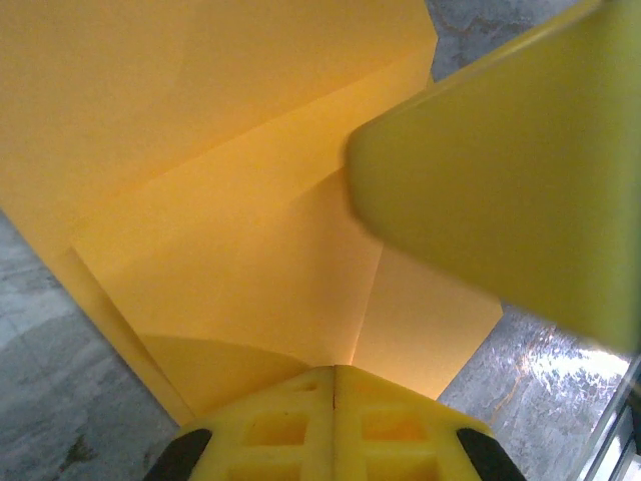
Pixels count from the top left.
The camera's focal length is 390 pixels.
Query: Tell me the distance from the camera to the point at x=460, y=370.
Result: 127 mm.
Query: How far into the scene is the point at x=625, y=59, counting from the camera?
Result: 33 mm.
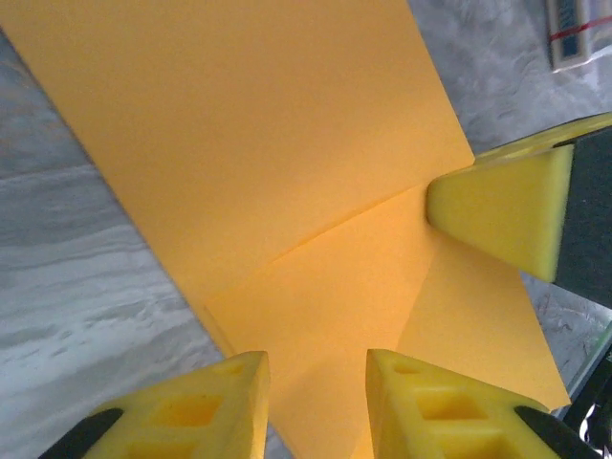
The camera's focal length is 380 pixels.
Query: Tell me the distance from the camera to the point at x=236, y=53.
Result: 108 mm.
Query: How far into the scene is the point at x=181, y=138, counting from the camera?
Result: 102 mm.
